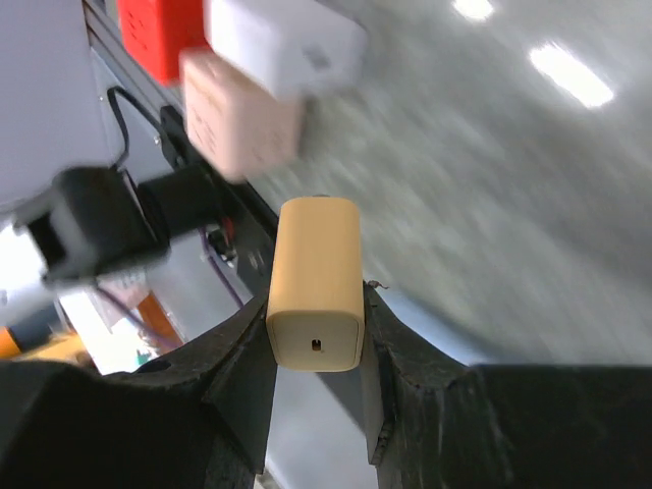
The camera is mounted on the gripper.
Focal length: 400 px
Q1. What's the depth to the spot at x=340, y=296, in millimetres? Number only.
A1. 107

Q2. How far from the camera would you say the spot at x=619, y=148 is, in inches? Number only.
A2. 5.5

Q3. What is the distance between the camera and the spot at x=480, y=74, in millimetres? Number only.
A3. 165

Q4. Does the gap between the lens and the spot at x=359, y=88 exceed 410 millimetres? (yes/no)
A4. no

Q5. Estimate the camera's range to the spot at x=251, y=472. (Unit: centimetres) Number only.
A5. 10.1

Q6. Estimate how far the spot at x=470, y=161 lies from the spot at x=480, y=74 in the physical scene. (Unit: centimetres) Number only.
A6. 3.8

